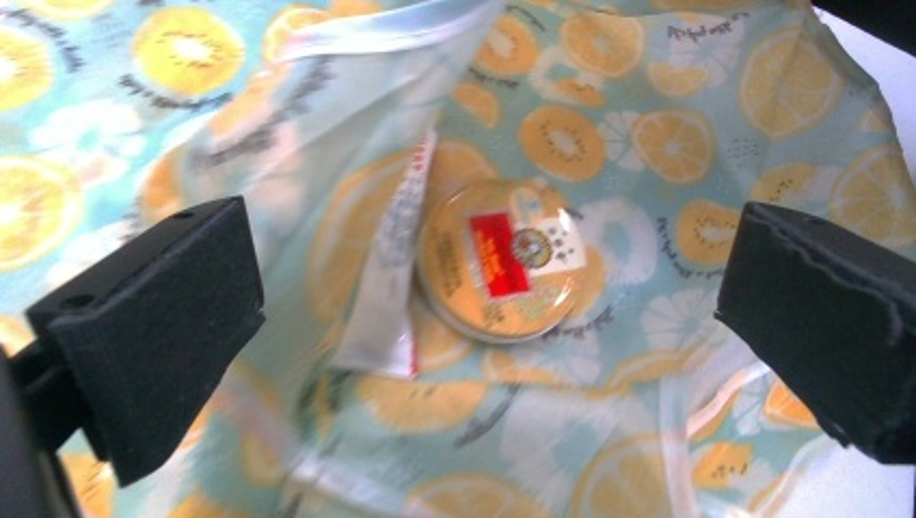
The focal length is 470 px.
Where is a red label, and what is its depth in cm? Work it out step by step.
Location: (491, 227)
Edge pixels: (486, 217), (509, 294)
Size in pixels = √((509 - 486)² + (294 - 217)²) = 80 px
Physical size ≈ 3.4 cm
Depth = focal length · physical size / size in pixels = 470 · 3.4 / 80 = 20.0 cm
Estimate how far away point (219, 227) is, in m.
0.07
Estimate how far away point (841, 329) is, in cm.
6.6
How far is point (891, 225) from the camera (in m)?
0.22
